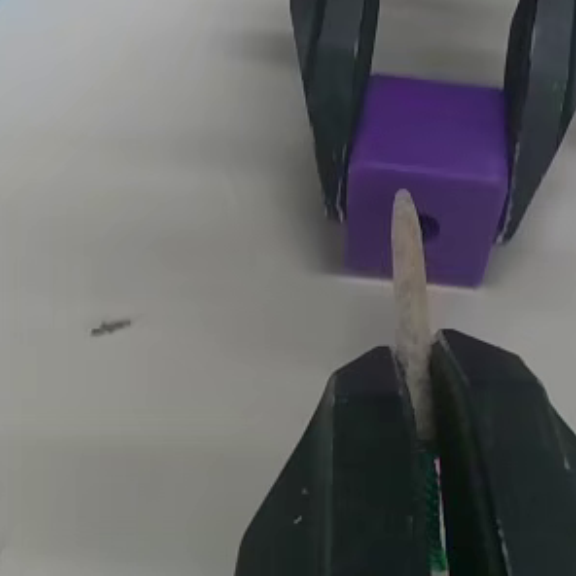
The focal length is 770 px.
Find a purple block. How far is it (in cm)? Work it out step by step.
Position in the image: (432, 141)
Opposite edges: (348, 171), (506, 190)
Size in the image = sqrt((506 - 348)^2 + (190 - 171)^2) = 159 px
Real size ≈ 2.8 cm
Depth = focal length * real size / size in the image = 770 * 2.8 / 159 = 13.6 cm
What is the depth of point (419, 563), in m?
0.06
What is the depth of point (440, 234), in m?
0.14
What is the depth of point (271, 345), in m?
0.14
